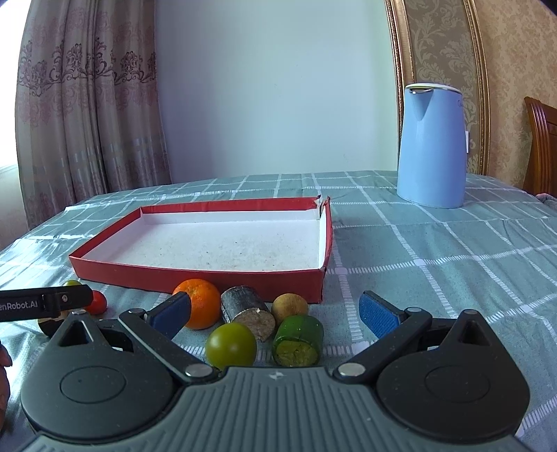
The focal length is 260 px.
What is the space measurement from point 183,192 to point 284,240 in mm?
403

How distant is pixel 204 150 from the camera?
1.308 m

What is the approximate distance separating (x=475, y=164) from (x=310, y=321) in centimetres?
107.7

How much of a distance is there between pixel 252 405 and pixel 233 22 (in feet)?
4.715

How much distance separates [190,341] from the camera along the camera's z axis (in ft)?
0.619

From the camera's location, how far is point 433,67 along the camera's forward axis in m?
0.720

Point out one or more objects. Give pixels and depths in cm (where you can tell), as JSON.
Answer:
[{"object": "green tomato", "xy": [230, 344], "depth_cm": 14.8}, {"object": "shallow red box", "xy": [194, 273], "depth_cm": 22.1}, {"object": "light blue kettle", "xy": [431, 146], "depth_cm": 39.0}, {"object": "brownish fruit", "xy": [289, 306], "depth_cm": 19.1}, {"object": "orange", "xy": [200, 301], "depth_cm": 19.5}, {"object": "wooden chair", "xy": [540, 146]}]

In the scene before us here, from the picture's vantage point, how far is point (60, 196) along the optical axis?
0.821 metres

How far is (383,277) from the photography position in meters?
0.246

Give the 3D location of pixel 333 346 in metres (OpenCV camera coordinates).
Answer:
(0.042, 0.083, 0.174)

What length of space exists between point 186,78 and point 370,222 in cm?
128.6

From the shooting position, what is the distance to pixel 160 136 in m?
1.328

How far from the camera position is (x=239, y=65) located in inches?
41.90

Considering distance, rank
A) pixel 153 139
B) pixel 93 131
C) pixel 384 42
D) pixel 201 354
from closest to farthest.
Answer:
pixel 201 354 → pixel 384 42 → pixel 93 131 → pixel 153 139

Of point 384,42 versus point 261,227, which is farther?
point 384,42

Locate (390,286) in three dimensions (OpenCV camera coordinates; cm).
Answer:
(11.1, 5.2, 23.2)

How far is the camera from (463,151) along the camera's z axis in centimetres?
37.9

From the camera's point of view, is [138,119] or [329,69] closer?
[329,69]
